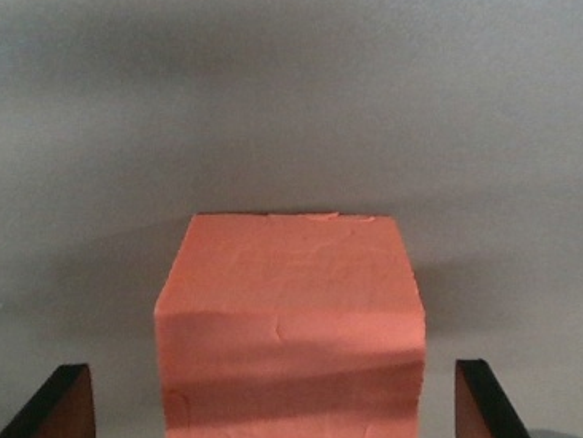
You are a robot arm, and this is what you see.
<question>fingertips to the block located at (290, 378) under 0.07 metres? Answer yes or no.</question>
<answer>yes</answer>
